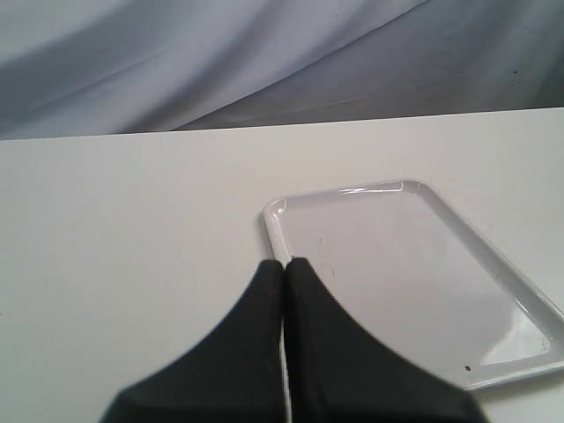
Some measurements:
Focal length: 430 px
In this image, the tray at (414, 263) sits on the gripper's right.
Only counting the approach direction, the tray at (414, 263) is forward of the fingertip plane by 0.242 m.
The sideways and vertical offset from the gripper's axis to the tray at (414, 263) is 0.118 m right and 0.125 m down.
